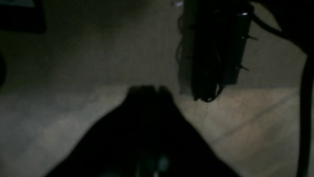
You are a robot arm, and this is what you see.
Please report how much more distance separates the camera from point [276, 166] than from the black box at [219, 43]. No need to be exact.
around 0.35 meters
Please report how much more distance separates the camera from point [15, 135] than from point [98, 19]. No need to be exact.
around 0.24 meters
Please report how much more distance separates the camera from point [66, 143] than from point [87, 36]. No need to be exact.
around 0.23 meters
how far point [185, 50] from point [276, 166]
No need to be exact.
around 0.62 meters
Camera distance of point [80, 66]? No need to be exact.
around 0.68 meters
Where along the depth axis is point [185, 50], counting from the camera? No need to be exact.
around 0.65 meters
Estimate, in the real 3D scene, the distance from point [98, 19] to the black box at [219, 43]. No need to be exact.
around 0.29 meters
